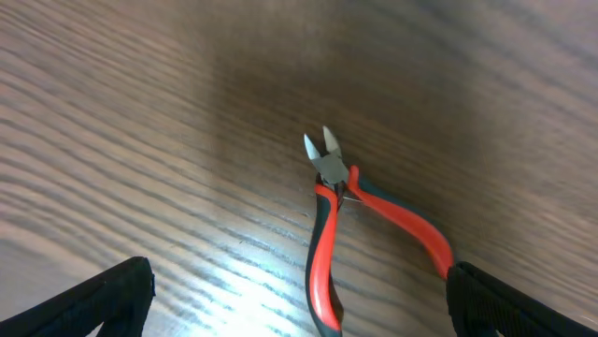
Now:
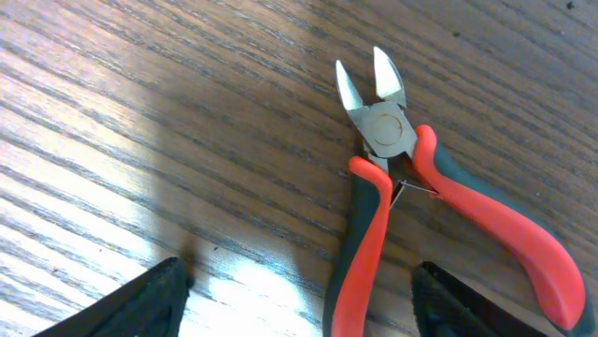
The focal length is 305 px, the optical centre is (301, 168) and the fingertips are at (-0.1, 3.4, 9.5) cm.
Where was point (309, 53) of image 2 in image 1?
[290, 129]
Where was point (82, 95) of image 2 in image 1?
[167, 157]
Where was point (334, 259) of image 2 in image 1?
[310, 246]
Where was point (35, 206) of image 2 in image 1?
[136, 221]
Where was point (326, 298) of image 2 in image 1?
[306, 271]
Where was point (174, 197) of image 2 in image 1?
[216, 212]
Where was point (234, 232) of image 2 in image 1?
[251, 232]
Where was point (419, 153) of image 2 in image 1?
[350, 181]
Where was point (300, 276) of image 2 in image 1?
[291, 258]
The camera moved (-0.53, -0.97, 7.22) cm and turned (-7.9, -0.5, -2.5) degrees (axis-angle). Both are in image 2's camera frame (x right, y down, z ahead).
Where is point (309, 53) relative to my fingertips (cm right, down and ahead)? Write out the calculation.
Match in image 1: (290, 129)
Lens distortion: small
With the camera's turn undone = (290, 129) rotated by (7.9, 0.5, 2.5) degrees = (295, 85)
Disparity in y = 85 − 53 = 32 px
Pixels from centre = 85 − 168 = -83 px
Depth = (focal length × move down − pixels from centre × move ahead) / disparity = (305 × (-0.97) − (-83) × 7.22) / 32 = (-295.85 − (-599.26)) / 32 = 303.41 / 32 = 9.5 cm
Right of the camera = (x − centre x) × depth / focal length = (309 − 301) × 9.5 / 305 = 0.2 cm
Down from the camera = (y − centre y) × depth / focal length = (53 − 168) × 9.5 / 305 = -3.6 cm
From the fingertips = (right, down, depth) − fingertips = (0.2, -3.6, 9.5) − (-0.1, 3.4, 9.5) = (0.3, -7.0, 0.0) cm
Would the fingertips close on that exact spot? no
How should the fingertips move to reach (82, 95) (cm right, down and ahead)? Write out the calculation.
Match in image 1: (167, 157)
Lens distortion: small
With the camera's turn undone = (167, 157) rotated by (7.9, 0.5, 2.5) degrees = (170, 109)
Disparity in x = 170 − 82 = 88 px
Pixels from centre = 170 − 301 = -131 px
Depth = (focal length × move right − pixels from centre × move ahead) / disparity = (305 × (-0.53) − (-131) × 7.22) / 88 = (-161.65 − (-945.82)) / 88 = 784.17 / 88 = 8.9 cm
Right of the camera = (x − centre x) × depth / focal length = (82 − 301) × 8.9 / 305 = -6.4 cm
Down from the camera = (y − centre y) × depth / focal length = (95 − 168) × 8.9 / 305 = -2.1 cm
From the fingertips = (right, down, depth) − fingertips = (-6.4, -2.1, 8.9) − (-0.1, 3.4, 9.5) = (-6.3, -5.5, -0.6) cm
Would the fingertips close on that exact spot? no
